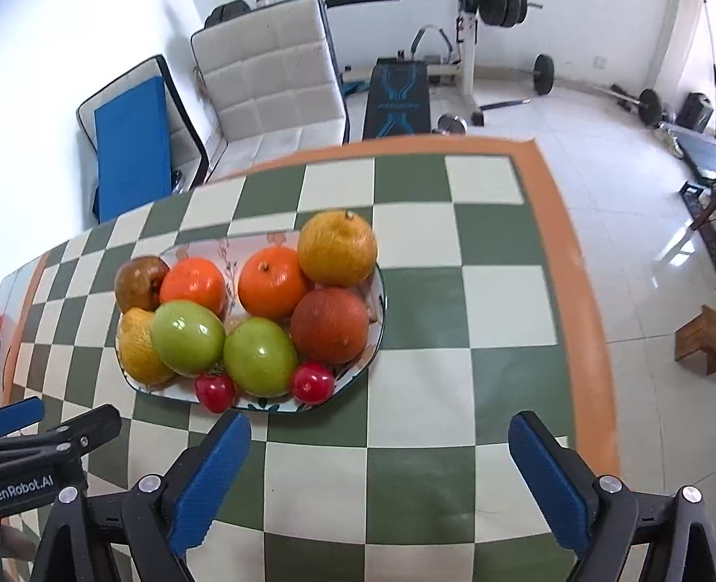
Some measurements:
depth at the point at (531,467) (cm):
8.4
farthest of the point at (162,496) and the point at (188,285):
point at (188,285)
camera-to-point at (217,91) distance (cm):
82.0
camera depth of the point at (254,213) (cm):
35.3
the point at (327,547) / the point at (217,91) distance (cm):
110.1
